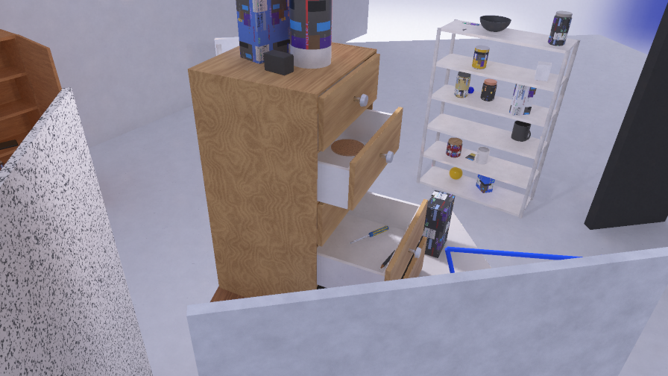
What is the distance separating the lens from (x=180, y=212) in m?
2.710

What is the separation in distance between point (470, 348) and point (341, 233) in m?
0.570

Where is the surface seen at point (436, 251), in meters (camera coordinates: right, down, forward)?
(0.304, 0.187, 1.428)

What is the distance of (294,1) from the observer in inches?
37.31

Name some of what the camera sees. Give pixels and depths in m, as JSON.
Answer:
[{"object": "box", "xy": [438, 221], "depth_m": 1.376}, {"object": "block", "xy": [279, 62], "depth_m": 0.960}, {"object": "screwdriver", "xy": [373, 233], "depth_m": 1.305}, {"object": "coaster", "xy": [347, 147], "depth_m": 1.219}]

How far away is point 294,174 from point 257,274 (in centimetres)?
34.4

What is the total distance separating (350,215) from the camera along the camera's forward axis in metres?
1.394

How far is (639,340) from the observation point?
79.67 inches

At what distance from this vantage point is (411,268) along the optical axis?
122.4 cm

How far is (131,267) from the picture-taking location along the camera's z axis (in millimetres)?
2326

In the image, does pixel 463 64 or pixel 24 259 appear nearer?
pixel 24 259

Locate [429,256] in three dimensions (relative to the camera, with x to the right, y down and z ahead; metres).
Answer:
(0.286, 0.205, 1.447)

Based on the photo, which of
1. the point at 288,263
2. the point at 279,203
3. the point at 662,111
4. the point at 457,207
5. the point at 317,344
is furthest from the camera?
the point at 457,207

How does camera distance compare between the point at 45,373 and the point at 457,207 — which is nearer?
the point at 45,373

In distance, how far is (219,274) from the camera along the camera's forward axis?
1.287 meters

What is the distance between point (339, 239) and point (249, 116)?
1.529 feet

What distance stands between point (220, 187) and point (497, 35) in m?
1.875

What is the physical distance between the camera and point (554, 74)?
99.03 inches
